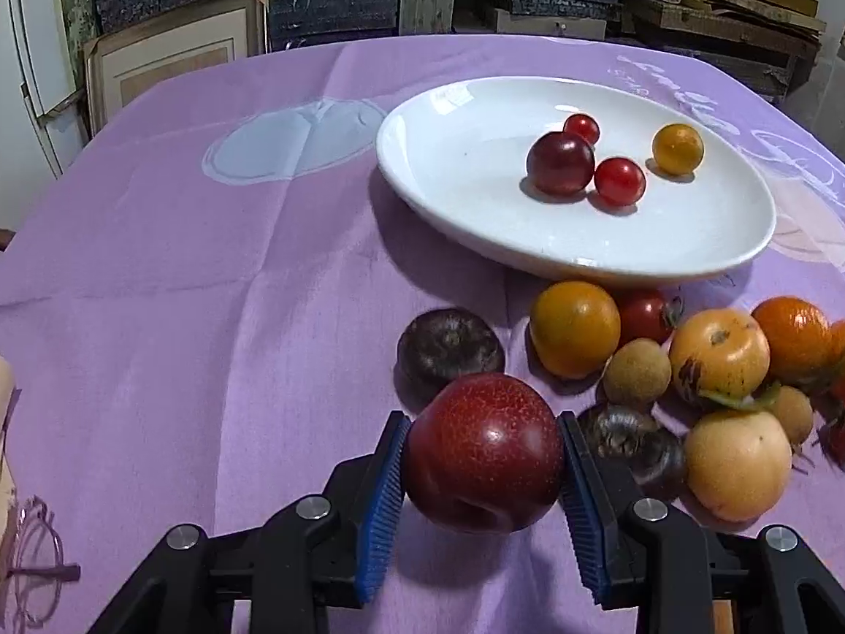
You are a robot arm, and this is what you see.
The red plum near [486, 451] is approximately 3.7 cm in width.
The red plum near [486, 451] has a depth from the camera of 9.3 cm.
